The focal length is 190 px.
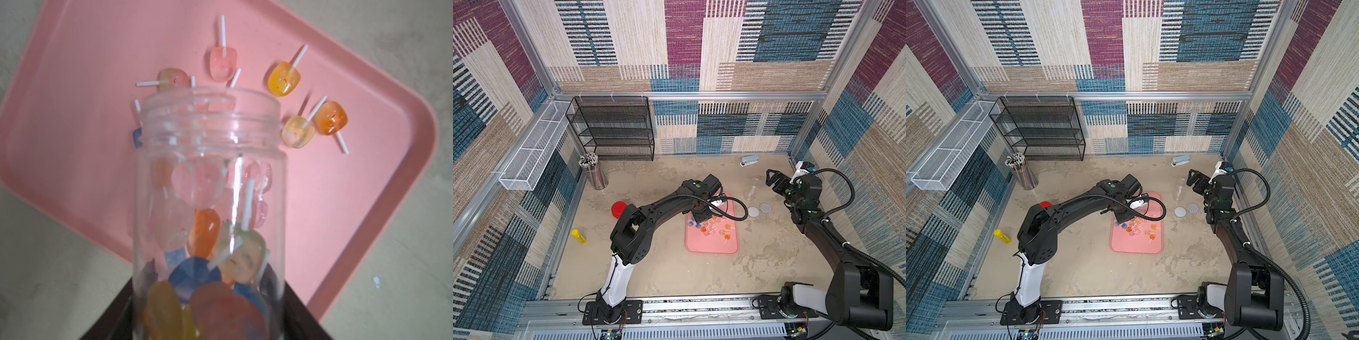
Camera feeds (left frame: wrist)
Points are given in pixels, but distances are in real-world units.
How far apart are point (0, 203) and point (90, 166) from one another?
0.095 m

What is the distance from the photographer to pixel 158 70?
0.146 meters

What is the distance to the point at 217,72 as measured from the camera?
0.484ft

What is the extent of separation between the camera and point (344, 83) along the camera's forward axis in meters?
0.157

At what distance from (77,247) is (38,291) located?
59 mm

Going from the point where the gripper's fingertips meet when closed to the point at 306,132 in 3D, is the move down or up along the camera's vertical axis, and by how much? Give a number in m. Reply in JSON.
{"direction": "up", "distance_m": 0.076}

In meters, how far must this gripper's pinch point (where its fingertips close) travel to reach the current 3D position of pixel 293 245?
0.098

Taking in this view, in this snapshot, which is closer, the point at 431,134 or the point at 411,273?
the point at 431,134

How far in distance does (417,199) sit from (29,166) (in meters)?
0.329

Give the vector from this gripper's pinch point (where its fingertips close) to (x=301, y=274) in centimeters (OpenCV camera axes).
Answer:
(7.3, 3.6, 7.7)

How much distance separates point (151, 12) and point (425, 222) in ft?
0.899

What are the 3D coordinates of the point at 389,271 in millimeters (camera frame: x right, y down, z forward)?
(139, 81, 180)

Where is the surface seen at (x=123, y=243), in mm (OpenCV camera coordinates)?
(-91, 60, 160)

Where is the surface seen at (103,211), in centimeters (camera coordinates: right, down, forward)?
(-10.7, 3.4, 15.6)

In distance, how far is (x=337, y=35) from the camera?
0.155 meters

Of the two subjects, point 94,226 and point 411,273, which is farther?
point 411,273

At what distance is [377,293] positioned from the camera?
18.2cm

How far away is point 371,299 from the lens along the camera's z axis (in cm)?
18.2

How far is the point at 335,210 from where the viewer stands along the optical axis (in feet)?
0.554

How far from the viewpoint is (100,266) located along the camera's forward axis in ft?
0.543

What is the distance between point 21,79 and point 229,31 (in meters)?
0.169

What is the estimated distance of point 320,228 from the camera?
0.169 meters

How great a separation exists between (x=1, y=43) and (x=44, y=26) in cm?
4.5

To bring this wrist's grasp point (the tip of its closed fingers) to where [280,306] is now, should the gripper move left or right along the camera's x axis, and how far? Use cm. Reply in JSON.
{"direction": "right", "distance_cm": 2.8}

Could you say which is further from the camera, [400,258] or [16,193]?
[400,258]
